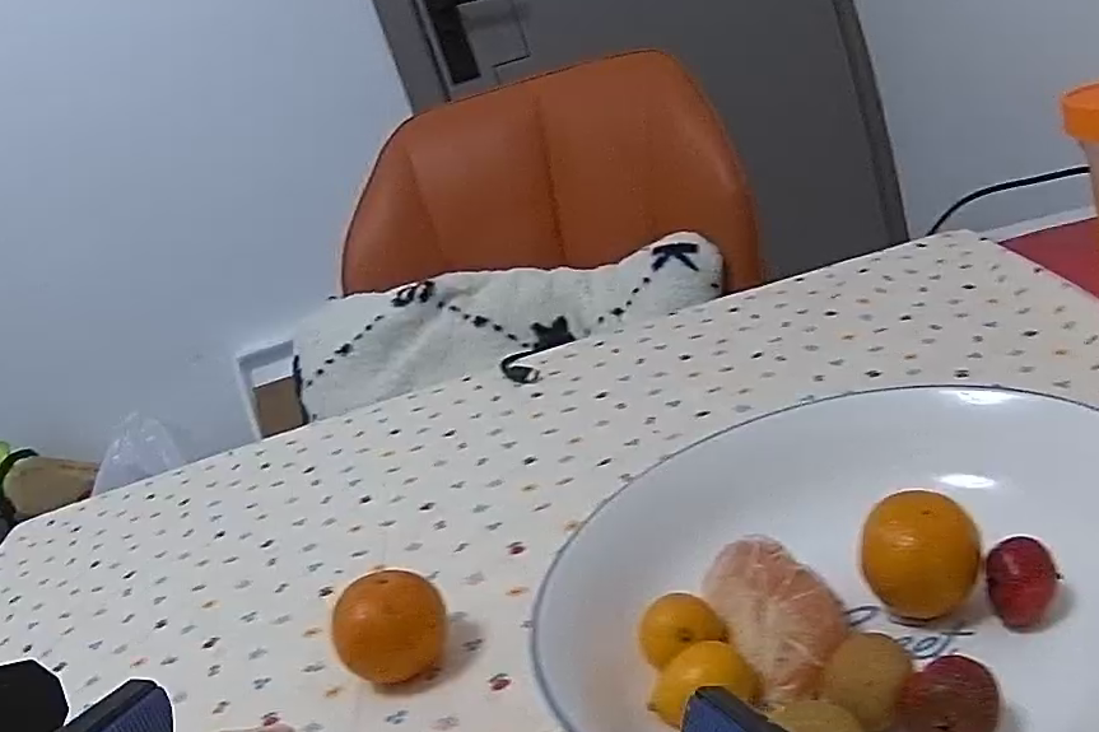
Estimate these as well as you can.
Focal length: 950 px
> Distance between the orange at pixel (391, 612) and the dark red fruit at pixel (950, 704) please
The actual distance between the orange at pixel (391, 612) and the dark red fruit at pixel (950, 704) is close to 18.6 cm.
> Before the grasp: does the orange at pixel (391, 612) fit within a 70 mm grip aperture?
yes
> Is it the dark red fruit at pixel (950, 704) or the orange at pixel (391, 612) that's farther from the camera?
Comparing how far the dark red fruit at pixel (950, 704) and the orange at pixel (391, 612) are from the camera, the farther is the orange.
